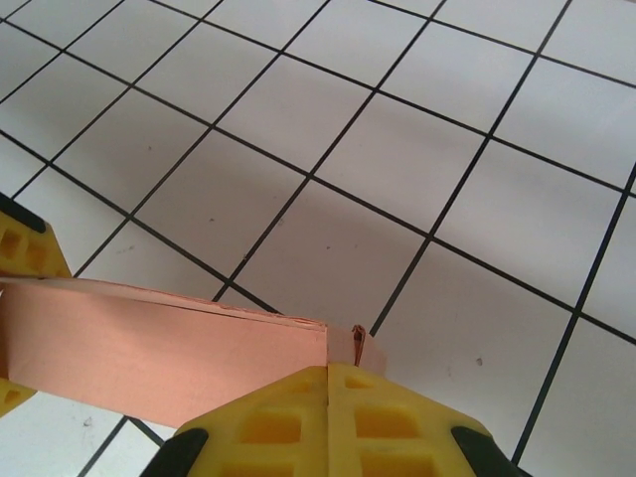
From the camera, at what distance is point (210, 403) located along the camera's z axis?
113 millimetres

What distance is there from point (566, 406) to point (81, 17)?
1.787ft

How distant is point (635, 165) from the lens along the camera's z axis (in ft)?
0.915

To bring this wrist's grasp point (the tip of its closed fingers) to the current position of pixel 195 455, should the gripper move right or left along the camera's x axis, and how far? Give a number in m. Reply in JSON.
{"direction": "left", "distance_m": 0.020}

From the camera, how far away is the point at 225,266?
274 mm

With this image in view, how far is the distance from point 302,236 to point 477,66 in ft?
0.701

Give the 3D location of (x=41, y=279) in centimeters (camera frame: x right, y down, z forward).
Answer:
(-11.1, 1.5, 15.6)

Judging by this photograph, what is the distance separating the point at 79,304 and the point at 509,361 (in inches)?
8.87

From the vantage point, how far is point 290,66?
35.2 cm

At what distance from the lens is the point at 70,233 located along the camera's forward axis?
11.73 inches

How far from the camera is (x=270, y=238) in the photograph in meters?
0.281

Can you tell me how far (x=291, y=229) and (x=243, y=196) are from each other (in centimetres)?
4.8

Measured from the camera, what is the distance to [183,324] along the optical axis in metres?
0.114

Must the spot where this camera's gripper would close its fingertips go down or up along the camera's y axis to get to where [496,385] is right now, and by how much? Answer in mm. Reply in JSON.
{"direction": "down", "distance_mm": 49}

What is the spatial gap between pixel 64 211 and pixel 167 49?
0.607ft

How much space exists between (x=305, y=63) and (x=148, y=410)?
31.5cm

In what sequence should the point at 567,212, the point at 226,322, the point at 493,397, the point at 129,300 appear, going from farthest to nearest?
the point at 567,212, the point at 493,397, the point at 129,300, the point at 226,322

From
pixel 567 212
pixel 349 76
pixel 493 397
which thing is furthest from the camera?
pixel 349 76

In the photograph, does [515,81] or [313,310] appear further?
[515,81]

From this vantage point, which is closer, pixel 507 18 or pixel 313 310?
pixel 313 310

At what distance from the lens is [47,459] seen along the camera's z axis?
0.231 m

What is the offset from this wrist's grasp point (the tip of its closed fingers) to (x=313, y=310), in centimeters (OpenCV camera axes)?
(-0.5, 1.0, 16.3)

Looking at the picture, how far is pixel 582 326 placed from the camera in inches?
9.32

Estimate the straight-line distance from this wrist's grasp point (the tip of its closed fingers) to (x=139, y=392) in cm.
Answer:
7.2

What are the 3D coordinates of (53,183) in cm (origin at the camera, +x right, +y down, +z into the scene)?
(-21.7, -4.9, 31.9)

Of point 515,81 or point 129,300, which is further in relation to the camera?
point 515,81

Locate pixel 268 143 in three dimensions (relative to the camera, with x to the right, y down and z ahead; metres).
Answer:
(-0.039, -0.080, 0.317)
